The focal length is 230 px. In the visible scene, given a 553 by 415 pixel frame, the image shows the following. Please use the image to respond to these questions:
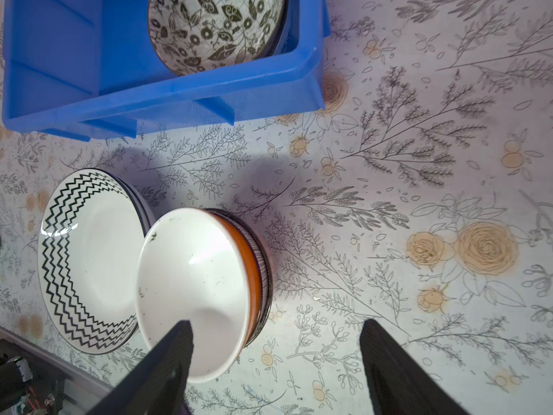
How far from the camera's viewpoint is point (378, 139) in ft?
0.69

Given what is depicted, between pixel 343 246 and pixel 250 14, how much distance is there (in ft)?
0.74

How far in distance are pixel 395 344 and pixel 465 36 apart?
236 millimetres

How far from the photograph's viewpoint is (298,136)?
238 millimetres

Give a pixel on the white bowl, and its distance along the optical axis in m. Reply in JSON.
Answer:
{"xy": [196, 273], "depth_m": 0.225}

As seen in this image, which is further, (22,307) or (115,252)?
(22,307)

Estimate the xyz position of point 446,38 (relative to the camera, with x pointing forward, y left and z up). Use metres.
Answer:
(0.192, -0.143, 0.133)

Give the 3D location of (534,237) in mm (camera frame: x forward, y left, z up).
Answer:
(172, -190, -21)

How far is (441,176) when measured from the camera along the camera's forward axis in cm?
19.3

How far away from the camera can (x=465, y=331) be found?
187 mm

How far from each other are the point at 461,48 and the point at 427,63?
0.03 m

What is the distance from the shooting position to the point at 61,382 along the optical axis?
368 mm

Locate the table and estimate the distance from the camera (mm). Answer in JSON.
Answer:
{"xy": [261, 169], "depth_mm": 253}

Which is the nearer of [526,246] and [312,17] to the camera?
[312,17]

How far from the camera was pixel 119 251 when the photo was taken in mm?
316

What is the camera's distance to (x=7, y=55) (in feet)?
0.86

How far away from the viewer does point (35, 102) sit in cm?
28.0

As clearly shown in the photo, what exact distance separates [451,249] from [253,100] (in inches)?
7.95
